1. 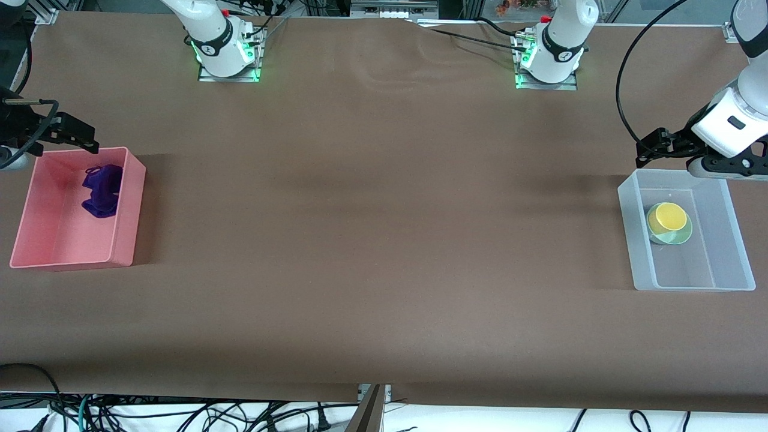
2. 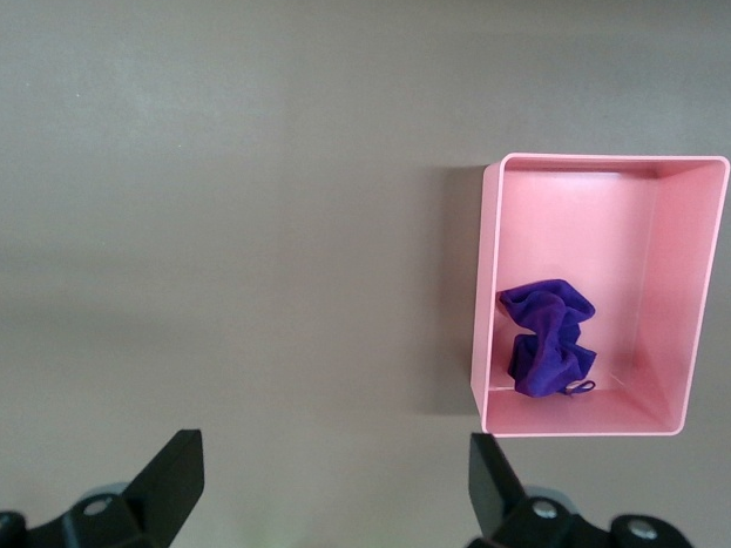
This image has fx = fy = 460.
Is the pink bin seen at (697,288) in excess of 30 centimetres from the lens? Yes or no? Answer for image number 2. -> yes
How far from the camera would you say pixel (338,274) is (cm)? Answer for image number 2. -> 58.6
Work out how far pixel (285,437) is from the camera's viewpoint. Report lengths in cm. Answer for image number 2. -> 63.5
